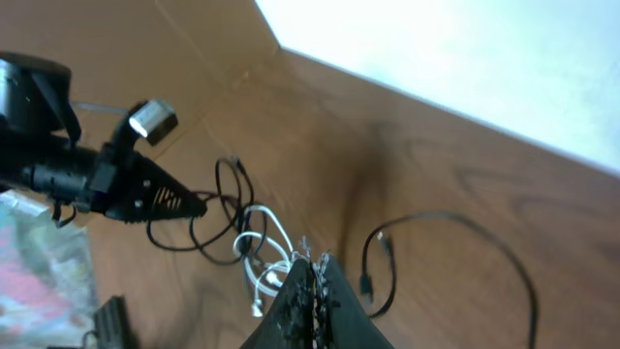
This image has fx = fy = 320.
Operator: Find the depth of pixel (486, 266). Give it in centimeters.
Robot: 41.9 centimeters
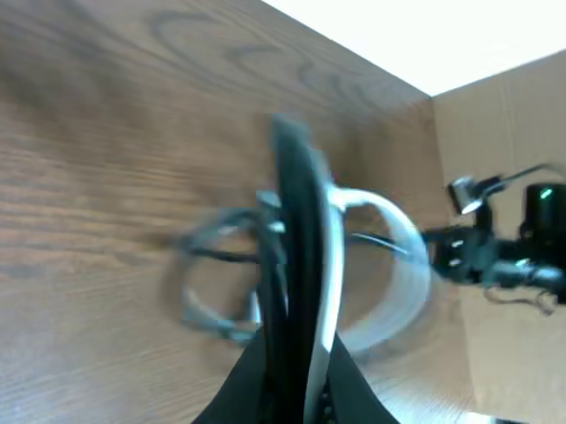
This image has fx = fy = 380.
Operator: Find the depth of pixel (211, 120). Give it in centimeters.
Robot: 44.8 centimeters
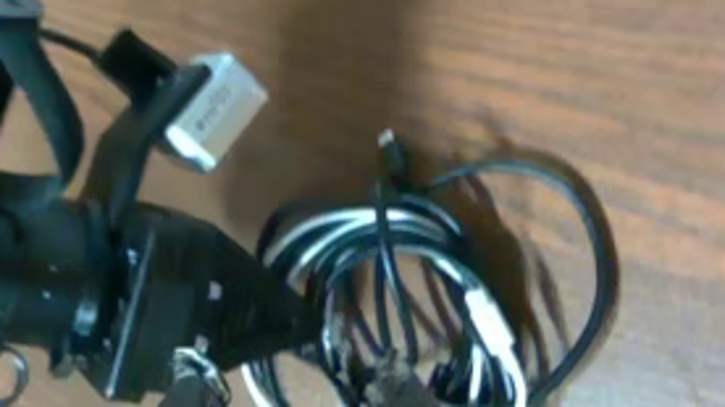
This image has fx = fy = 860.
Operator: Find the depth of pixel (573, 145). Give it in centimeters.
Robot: 35.0 centimeters
